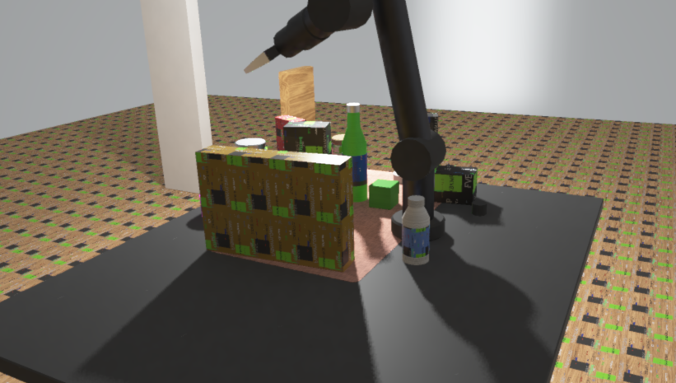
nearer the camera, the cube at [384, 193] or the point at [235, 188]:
the point at [235, 188]
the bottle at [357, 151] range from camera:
1.37m
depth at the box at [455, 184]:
1.36m
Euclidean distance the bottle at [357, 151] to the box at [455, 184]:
0.24m
